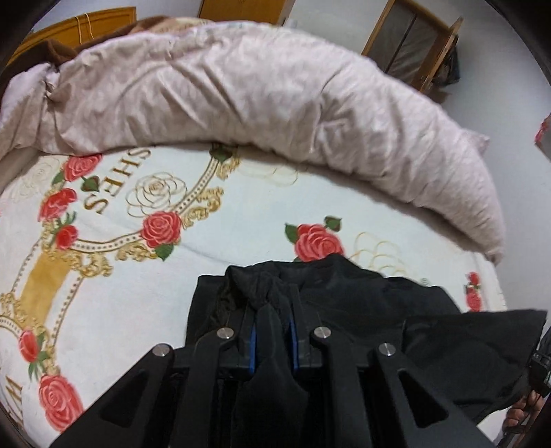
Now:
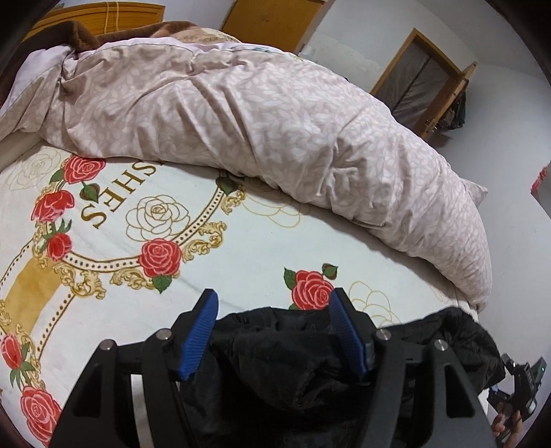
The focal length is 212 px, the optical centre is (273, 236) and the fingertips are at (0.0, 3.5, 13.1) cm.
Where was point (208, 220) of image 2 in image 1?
[205, 187]
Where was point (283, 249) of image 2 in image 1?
[282, 206]
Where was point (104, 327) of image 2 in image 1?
[113, 301]
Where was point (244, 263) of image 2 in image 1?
[244, 222]
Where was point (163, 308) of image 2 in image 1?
[167, 274]
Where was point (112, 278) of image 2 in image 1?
[117, 255]
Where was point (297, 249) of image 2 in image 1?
[297, 205]
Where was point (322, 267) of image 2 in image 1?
[325, 220]
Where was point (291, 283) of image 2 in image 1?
[293, 237]
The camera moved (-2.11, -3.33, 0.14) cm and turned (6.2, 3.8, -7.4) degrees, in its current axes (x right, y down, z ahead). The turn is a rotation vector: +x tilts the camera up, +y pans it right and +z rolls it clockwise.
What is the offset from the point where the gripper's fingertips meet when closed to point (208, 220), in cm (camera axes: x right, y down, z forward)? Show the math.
Same point in image 1: (205, 187)
Lens distortion: too large to triangulate
Estimated depth ≈ 33.3 cm
Right of the camera ≈ -10.5 cm
Down from the camera ≈ -2.7 cm
Offset = (right, down, depth) - fingertips = (-10.5, -2.7, 33.3) - (0.0, 3.5, 13.1) = (-10.5, -6.2, 20.2) cm
If I closed now, would that point be between the fingertips? no
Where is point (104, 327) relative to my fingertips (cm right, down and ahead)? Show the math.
Same point in image 1: (113, 301)
Lens distortion: too large to triangulate
Estimated depth ≈ 17.2 cm
Right of the camera ≈ -19.7 cm
Down from the camera ≈ 10.7 cm
Offset = (right, down, depth) - fingertips = (-19.7, 10.7, 17.2) - (0.0, 3.5, 13.1) = (-19.7, 7.2, 4.1) cm
If I closed now, would that point be between the fingertips? no
